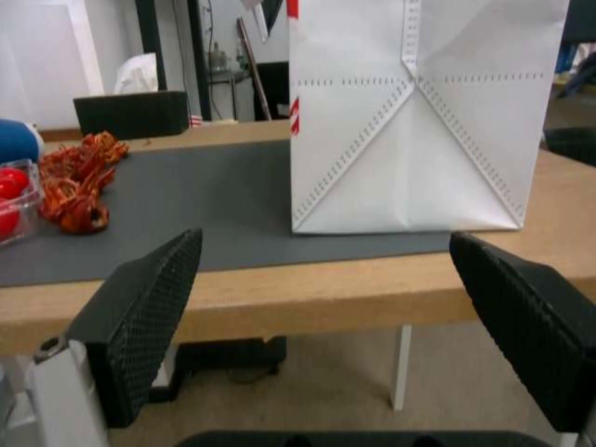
Determine whether point (20, 210) is positioned at a distance of less than 200 millimeters from the camera.
A: Yes
B: No
Answer: B
What distance separates point (503, 136) from point (577, 374)?
A: 436 millimeters
B: 214 millimeters
Answer: B
Please tell me the depth of point (577, 374) as seen from the camera.
A: 45 millimeters
B: 68 millimeters
C: 30 millimeters
Answer: B
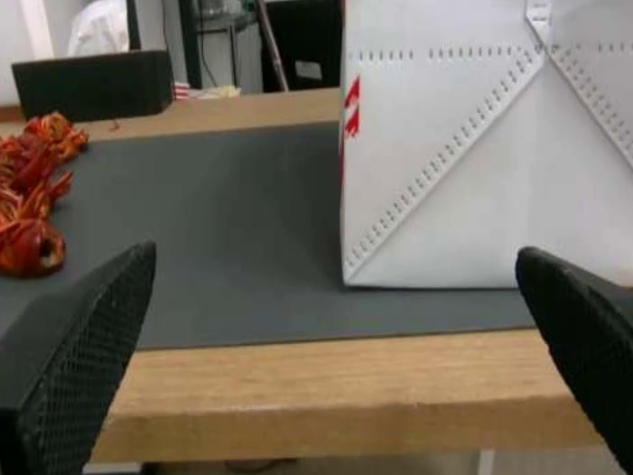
Determine whether point (503, 345) is positioned at a distance of less than 300 millimeters from the camera.
A: No
B: Yes
Answer: B
What distance separates point (163, 206) from point (9, 252)?
A: 43 millimeters
B: 124 millimeters
C: 73 millimeters
D: 211 millimeters
Answer: B
Please tell me the depth of point (270, 42) as seen from the camera.
A: 8724 millimeters
B: 16139 millimeters
C: 2549 millimeters
D: 4716 millimeters
Answer: C
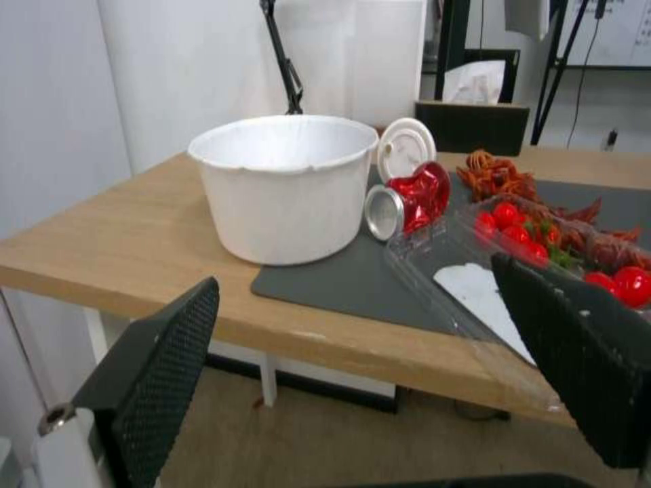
Determine whether point (620, 379) is positioned at a distance of less than 43 millimeters from the camera.
A: Yes
B: No
Answer: B
What distance separates point (87, 127) from point (285, 430)?
A: 233 millimeters
B: 956 millimeters
C: 472 millimeters
Answer: B
Please tell me the depth of point (285, 430) as seen from the camera.
A: 2100 millimeters
B: 1159 millimeters
C: 639 millimeters
D: 3808 millimeters
Answer: B
